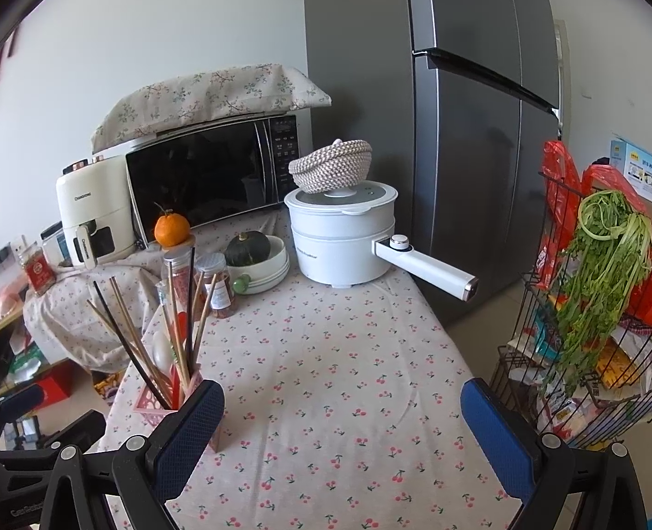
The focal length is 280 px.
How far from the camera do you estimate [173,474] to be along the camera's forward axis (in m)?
0.060

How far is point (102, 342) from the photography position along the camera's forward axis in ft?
2.006

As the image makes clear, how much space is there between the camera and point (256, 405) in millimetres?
355

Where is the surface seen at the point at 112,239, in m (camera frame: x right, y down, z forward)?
(-0.581, -0.089, 0.615)

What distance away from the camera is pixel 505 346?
510 millimetres

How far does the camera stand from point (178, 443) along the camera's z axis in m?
0.067

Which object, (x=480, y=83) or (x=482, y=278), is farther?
(x=482, y=278)

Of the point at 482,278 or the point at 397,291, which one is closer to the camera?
the point at 397,291

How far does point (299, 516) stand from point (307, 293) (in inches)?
16.77

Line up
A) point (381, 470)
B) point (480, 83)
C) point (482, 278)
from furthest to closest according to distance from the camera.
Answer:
1. point (482, 278)
2. point (480, 83)
3. point (381, 470)

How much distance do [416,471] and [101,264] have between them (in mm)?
840

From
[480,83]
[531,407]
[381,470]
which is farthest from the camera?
[480,83]

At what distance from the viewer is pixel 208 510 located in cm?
21.2

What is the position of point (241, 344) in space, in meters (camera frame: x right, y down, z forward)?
(-0.149, 0.135, 0.470)

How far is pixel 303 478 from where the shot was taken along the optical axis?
255 mm

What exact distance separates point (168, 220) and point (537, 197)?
47.55 inches

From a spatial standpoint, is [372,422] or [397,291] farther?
[397,291]

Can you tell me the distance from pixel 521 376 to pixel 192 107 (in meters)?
0.887

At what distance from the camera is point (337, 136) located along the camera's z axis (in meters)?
0.867

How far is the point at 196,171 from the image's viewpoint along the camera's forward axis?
62.3 cm

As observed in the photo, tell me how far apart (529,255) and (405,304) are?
0.893 m

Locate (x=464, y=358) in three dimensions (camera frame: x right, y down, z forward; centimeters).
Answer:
(41.3, 27.1, 74.2)

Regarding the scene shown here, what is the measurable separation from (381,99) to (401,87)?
8.0 cm
